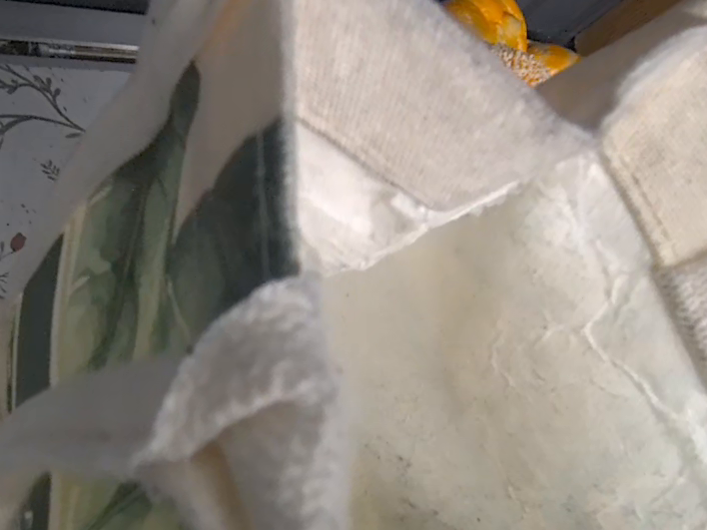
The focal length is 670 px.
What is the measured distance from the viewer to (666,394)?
0.201 m

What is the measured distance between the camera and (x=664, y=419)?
0.662ft

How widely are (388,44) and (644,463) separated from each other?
0.143 meters

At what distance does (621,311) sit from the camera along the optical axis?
0.199 metres

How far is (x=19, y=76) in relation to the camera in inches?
12.47

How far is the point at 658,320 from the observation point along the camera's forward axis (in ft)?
0.650

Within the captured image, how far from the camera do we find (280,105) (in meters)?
0.084

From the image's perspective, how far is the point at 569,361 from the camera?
202 mm

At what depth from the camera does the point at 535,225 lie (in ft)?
0.632

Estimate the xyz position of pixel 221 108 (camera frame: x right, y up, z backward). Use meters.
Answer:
(-0.019, 0.019, -0.091)

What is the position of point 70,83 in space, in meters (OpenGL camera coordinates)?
(-0.145, 0.085, -0.330)

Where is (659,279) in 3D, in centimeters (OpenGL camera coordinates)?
(8.0, -0.5, -19.6)

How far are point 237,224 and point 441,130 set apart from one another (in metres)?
0.075

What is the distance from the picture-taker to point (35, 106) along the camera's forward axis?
31.7cm
